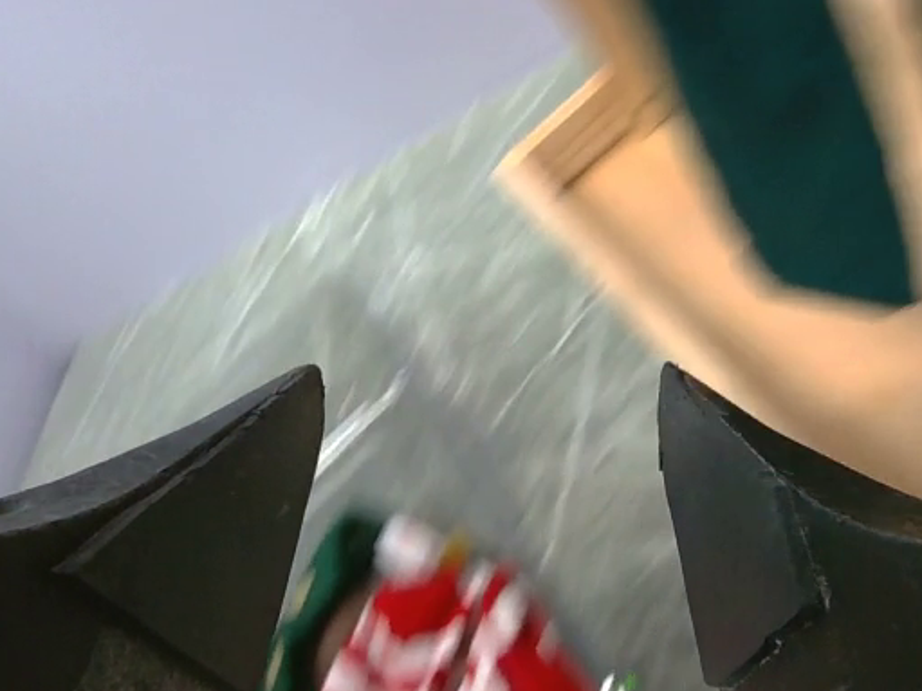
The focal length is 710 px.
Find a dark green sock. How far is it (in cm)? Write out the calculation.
Position in the image: (737, 0)
Opposite edges: (692, 113), (842, 46)
Span in the image = sqrt((842 - 692)^2 + (113 - 46)^2) = 164 px
Actual span: about 5.1 cm
Depth = focal length * actual span / span in the image = 710 * 5.1 / 164 = 22.1 cm
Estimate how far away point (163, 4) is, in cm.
61.5
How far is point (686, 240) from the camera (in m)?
0.439
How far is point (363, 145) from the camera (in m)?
0.727
